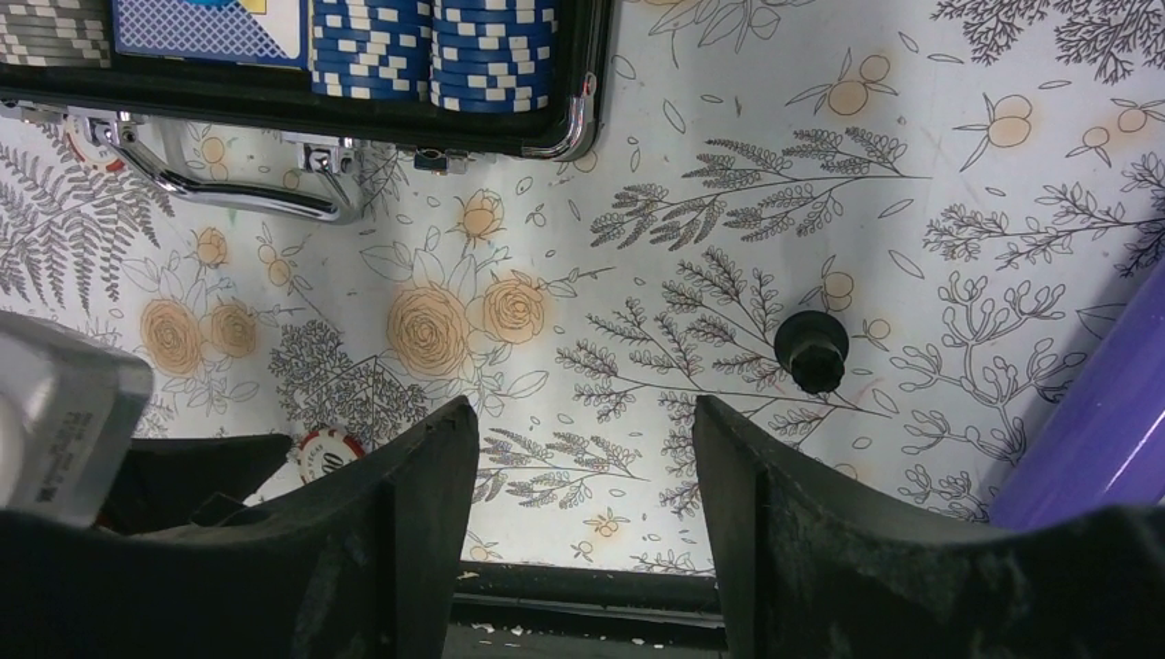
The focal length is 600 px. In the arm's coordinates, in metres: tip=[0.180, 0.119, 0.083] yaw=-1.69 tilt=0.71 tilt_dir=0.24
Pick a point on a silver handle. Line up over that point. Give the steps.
Silver handle: pixel (236, 195)
Where the gripper would land: (650, 340)
Offset right in the image ≈ -0.178 m
Offset up in the image ≈ 0.056 m
Image right, in the arm's axes = (cos(yaw), sin(yaw)) = (cos(-1.69), sin(-1.69)) = (-0.119, -0.993)
Image up, in the arm's axes = (-sin(yaw), cos(yaw)) = (0.993, -0.119)
Move = offset right × image right + offset up × image up = -0.178 × (-0.119, -0.993) + 0.056 × (0.993, -0.119) = (0.077, 0.170) m
Goal = tip + move = (0.180, 0.119) + (0.077, 0.170) = (0.257, 0.289) m
Distance to move = √(0.077² + 0.170²) = 0.187 m
Lined up before the move (within 0.02 m)? 0.187 ≥ 0.02, so no
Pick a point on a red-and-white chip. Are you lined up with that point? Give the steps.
Red-and-white chip: pixel (329, 449)
Where the gripper would land: (650, 340)
Offset right in the image ≈ -0.152 m
Offset up in the image ≈ -0.060 m
Image right, in the arm's axes = (cos(yaw), sin(yaw)) = (cos(-1.69), sin(-1.69)) = (-0.119, -0.993)
Image up, in the arm's axes = (-sin(yaw), cos(yaw)) = (0.993, -0.119)
Move = offset right × image right + offset up × image up = -0.152 × (-0.119, -0.993) + (-0.060) × (0.993, -0.119) = (-0.041, 0.158) m
Goal = tip + move = (0.180, 0.119) + (-0.041, 0.158) = (0.139, 0.277) m
Distance to move = √((-0.041)² + 0.158²) = 0.163 m
Lined up (within 0.02 m)? 0.163 ≥ 0.02, so no
